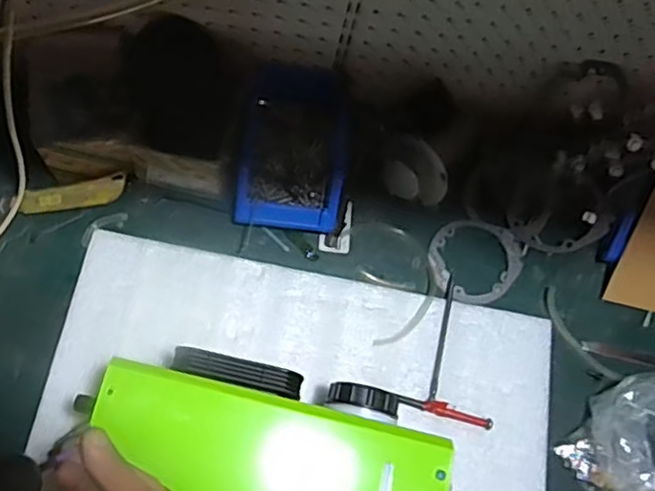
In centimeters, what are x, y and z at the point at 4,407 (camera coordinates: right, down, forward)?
(-33.8, 16.9, 62.7)

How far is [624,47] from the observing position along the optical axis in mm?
682

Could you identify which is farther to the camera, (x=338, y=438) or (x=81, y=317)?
(x=81, y=317)

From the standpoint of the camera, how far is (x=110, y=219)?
0.71 m

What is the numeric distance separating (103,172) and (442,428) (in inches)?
18.50

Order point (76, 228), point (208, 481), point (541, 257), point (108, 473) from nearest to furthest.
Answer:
point (108, 473) → point (208, 481) → point (76, 228) → point (541, 257)

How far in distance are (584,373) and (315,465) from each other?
1.151 feet

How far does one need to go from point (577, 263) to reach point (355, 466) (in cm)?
39.5

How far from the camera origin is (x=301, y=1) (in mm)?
638

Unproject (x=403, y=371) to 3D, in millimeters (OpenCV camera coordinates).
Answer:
(79, 136, 707)

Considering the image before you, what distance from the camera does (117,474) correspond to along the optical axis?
0.40 m

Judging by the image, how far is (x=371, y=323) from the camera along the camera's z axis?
0.72 meters

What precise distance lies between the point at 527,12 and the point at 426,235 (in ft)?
0.85

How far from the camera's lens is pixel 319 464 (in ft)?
1.76

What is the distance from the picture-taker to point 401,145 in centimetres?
71.5

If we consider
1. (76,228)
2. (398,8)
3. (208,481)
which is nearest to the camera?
(208,481)

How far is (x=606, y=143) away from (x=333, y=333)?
37.3 cm

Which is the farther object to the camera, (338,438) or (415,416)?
(415,416)

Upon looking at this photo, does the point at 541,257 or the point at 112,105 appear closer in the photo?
the point at 112,105

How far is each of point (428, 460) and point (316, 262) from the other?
0.27 metres

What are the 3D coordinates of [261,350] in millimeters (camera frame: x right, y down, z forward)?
(-75, 114, 689)

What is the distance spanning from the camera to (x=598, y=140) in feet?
2.47

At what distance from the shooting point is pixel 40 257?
0.69 m
